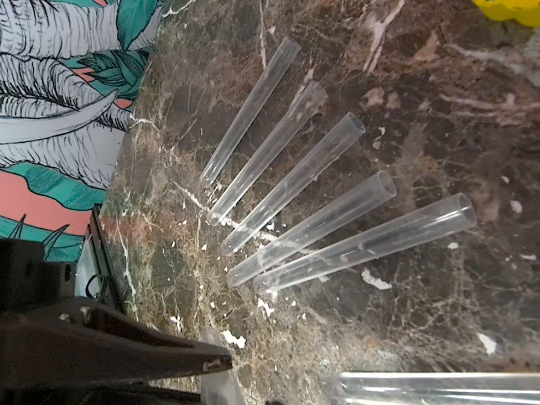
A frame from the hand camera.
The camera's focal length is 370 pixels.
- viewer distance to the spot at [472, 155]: 7.4 inches
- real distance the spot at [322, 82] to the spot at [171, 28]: 14.7 inches
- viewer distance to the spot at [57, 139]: 24.7 inches
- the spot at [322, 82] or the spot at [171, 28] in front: the spot at [322, 82]
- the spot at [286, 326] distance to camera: 10.0 inches
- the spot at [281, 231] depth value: 10.9 inches
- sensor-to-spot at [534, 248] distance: 6.4 inches
